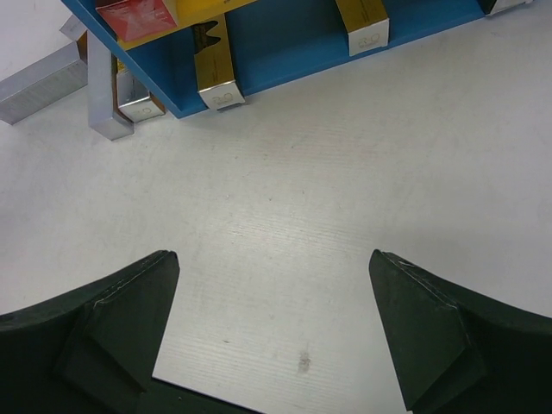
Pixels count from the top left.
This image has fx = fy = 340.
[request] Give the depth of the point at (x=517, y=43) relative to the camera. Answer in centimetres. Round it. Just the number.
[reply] 38
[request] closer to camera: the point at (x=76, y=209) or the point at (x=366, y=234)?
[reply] point at (x=366, y=234)
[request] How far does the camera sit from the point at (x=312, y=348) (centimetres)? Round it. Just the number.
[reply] 35
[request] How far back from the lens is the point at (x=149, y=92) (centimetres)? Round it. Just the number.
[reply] 43
